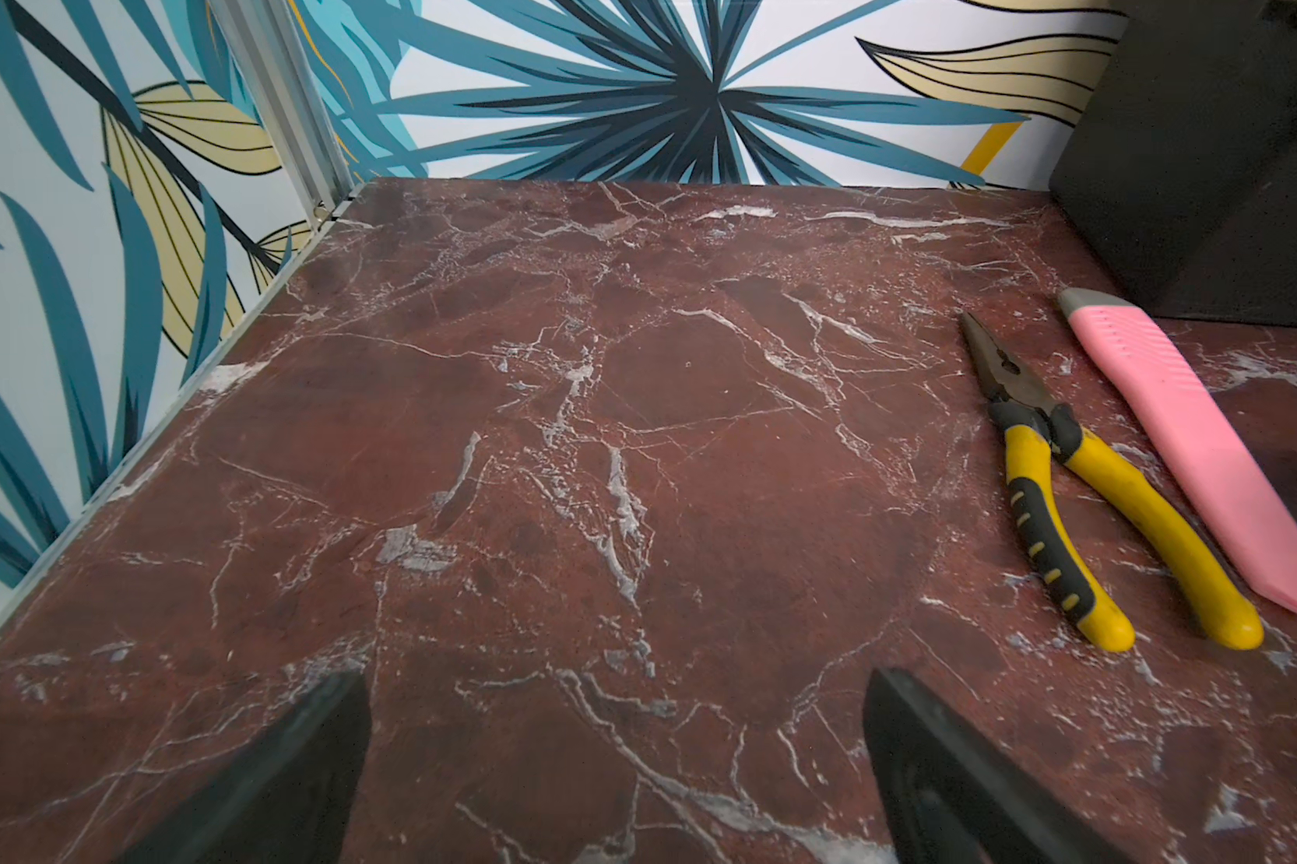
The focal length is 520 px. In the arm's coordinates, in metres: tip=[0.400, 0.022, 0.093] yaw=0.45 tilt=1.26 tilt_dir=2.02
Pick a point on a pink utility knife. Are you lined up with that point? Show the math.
Pink utility knife: pixel (1231, 492)
Spot straight below the gripper: (613, 794)
Offset right in the image ≈ 0.237 m
Offset up in the image ≈ 0.086 m
Image right, in the arm's axes = (cos(yaw), sin(yaw)) = (cos(0.45), sin(0.45)) = (0.900, 0.435)
Image up, in the arm's axes = (-sin(yaw), cos(yaw)) = (-0.435, 0.900)
Move = offset right × image right + offset up × image up = 0.237 × (0.900, 0.435) + 0.086 × (-0.435, 0.900) = (0.176, 0.180) m
New position = tip + move = (0.400, 0.022) + (0.176, 0.180) = (0.576, 0.202) m
Distance to move = √(0.176² + 0.180²) = 0.252 m
Lined up (within 0.02 m)? 0.252 ≥ 0.02, so no
